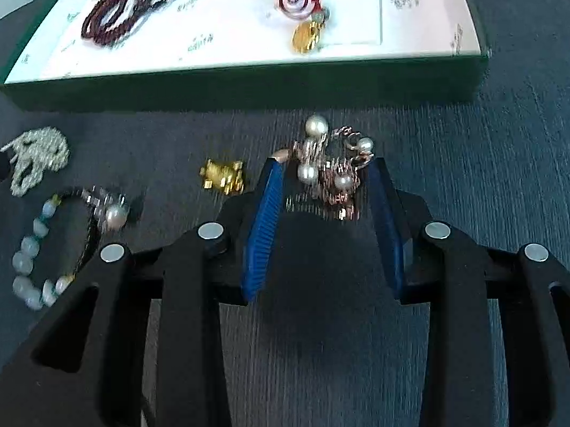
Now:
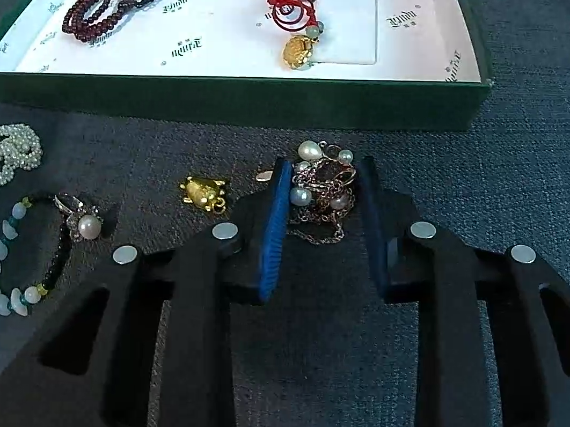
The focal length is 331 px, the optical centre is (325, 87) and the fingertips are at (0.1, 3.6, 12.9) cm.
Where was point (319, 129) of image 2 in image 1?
[328, 107]
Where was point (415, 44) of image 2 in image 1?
[419, 22]
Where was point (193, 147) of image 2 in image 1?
[212, 133]
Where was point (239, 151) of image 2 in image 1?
[255, 132]
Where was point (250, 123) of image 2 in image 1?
[263, 106]
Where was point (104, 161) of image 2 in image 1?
[128, 154]
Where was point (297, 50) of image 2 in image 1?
[305, 36]
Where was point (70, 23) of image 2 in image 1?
[88, 30]
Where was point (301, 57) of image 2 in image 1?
[309, 42]
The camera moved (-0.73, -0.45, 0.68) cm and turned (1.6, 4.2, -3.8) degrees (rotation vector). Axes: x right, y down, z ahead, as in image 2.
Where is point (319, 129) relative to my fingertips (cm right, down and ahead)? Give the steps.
In image 1: (328, 107)
Lens distortion: small
Without the rotation = (328, 107) rotated by (-1.6, -4.2, 3.8) degrees = (302, 116)
Shift in x = 302 − 319 = -17 px
Pixels from centre = 302 − 325 = -23 px
Depth = (focal length × move right − pixels from centre × move ahead) ÷ shift = (331 × (-0.73) − (-23) × 0.68) ÷ (-17) = (-241.63 − (-15.64)) ÷ (-17) = -225.99 ÷ (-17) = 13.3 cm
Right of the camera = (x − centre x) × depth ÷ focal length = (319 − 325) × 13.3 ÷ 331 = -0.2 cm
Down from the camera = (y − centre y) × depth ÷ focal length = (129 − 87) × 13.3 ÷ 331 = 1.7 cm
Offset = (right, down, depth) − fingertips = (-0.2, 1.7, 13.3) − (0.1, 3.6, 12.9) = (-0.3, -1.9, 0.4) cm
Between the fingers? maybe
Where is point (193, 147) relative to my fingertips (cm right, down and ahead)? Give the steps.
In image 1: (212, 133)
Lens distortion: too large to triangulate
Depth by eye ≈ 14.0 cm
Right of the camera ≈ -6.0 cm
Down from the camera ≈ 2.7 cm
Offset = (right, down, depth) − fingertips = (-6.0, 2.7, 14.0) − (0.1, 3.6, 12.9) = (-6.1, -0.9, 1.1) cm
Between the fingers? no
